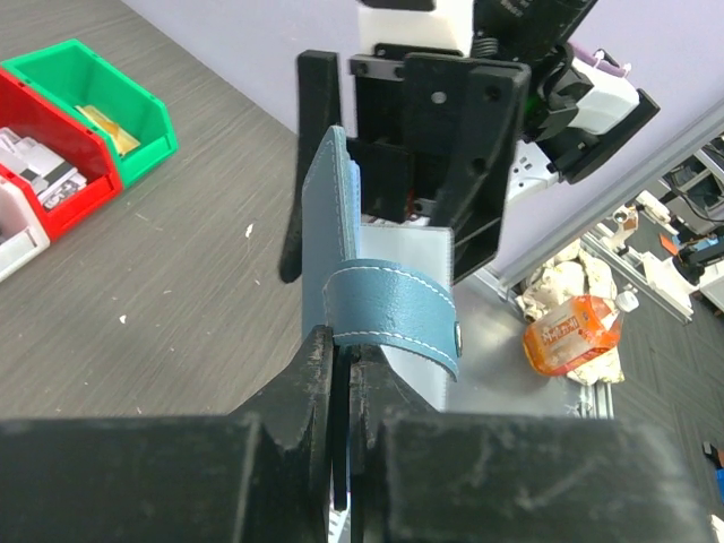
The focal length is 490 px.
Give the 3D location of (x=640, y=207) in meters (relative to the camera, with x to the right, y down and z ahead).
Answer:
(0.733, -0.168, 1.305)

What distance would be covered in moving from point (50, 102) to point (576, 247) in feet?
3.10

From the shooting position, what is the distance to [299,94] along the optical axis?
0.847ft

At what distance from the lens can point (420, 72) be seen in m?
0.24

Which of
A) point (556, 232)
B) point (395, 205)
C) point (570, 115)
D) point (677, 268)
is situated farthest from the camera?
point (677, 268)

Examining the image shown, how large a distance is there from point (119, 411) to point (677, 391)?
12.098 ft

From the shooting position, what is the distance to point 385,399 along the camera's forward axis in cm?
8.6

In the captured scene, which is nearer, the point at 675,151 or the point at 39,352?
the point at 39,352

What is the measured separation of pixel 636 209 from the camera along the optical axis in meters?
1.31

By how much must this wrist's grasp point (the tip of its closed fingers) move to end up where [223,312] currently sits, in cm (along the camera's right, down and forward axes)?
(-16.6, 3.3, 45.7)

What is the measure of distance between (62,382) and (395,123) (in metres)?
0.41

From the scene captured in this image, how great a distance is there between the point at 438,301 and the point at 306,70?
17.1 cm

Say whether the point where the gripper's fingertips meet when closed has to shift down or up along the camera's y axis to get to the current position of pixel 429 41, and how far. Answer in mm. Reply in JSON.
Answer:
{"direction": "up", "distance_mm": 129}

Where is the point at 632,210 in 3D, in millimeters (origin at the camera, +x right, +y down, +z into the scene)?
(718, -161, 1315)

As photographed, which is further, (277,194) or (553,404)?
(553,404)

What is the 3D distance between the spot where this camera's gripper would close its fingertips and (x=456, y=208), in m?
0.10

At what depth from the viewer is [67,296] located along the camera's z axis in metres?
0.51

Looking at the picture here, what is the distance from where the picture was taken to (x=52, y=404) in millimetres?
444

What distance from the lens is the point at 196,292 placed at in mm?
600

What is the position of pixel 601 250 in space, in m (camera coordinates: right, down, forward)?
(0.645, -0.057, 1.338)

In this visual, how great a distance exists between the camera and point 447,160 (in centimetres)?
26.4

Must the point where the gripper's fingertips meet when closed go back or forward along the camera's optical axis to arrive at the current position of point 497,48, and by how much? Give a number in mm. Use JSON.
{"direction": "forward", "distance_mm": 129}

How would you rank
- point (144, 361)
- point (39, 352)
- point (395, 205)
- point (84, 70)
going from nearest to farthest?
point (395, 205), point (39, 352), point (144, 361), point (84, 70)

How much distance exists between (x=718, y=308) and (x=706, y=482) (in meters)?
2.32

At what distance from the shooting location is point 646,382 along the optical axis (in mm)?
3105

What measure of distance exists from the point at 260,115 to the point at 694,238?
116.5cm
